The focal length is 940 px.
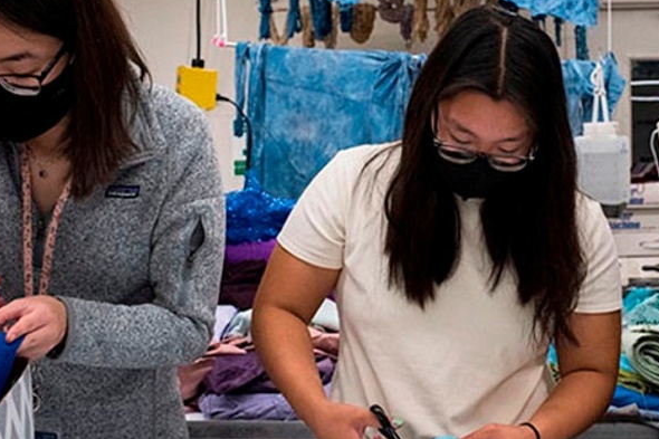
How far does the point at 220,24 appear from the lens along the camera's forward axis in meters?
4.68

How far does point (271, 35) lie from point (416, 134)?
10.8 feet

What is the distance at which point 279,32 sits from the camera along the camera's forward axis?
4.80 meters

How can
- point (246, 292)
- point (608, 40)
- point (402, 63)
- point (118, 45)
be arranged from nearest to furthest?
point (118, 45), point (246, 292), point (402, 63), point (608, 40)

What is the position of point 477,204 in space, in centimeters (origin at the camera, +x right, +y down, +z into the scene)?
(23, -2, 143)

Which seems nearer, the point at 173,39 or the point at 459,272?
the point at 459,272

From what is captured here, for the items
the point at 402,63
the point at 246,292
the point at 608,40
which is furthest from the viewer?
the point at 608,40

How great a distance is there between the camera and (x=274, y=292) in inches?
57.1

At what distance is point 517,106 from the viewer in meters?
1.30

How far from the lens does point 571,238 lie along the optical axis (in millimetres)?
1387

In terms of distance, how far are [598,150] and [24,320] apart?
263 centimetres

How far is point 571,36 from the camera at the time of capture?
16.3ft

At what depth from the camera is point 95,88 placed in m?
1.21

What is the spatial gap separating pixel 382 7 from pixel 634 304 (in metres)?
2.13

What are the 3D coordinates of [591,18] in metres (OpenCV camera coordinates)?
(1.12, -0.86, 3.96)

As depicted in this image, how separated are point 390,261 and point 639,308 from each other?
1.51 metres

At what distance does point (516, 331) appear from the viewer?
1382 mm

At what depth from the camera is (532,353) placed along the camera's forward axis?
55.0 inches

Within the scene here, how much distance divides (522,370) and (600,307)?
0.15 metres

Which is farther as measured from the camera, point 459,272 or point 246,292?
point 246,292

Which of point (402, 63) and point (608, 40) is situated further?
point (608, 40)

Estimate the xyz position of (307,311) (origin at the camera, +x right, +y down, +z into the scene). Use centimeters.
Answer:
(-3, 14, 147)

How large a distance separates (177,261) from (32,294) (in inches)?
8.4
